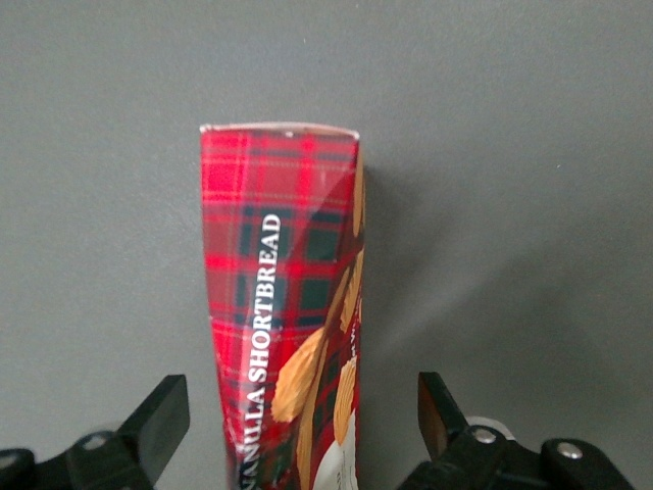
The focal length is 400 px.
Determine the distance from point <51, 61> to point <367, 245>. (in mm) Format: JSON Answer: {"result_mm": 188}
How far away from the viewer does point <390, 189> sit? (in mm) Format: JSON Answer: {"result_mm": 200}
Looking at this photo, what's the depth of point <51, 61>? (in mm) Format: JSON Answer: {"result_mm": 203}
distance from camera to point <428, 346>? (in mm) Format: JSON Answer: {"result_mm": 207}
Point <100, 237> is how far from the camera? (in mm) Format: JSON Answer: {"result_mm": 210}
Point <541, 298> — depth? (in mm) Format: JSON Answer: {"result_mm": 202}
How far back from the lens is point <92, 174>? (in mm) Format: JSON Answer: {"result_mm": 207}
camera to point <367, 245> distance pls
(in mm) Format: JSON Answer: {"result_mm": 203}
